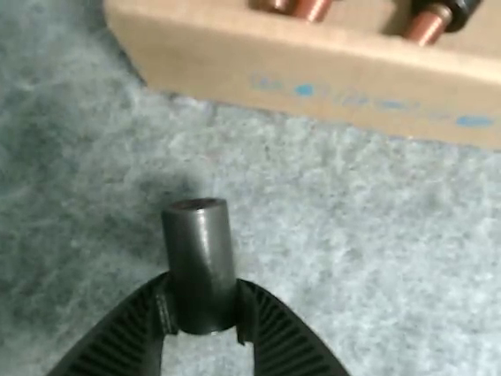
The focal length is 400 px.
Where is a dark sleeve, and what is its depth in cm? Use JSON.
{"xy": [197, 256], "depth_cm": 10.5}
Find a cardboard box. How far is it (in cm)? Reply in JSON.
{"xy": [332, 70], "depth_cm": 9.0}
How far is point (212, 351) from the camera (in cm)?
12.8
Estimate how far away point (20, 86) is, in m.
0.129
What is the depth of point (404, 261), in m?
0.130
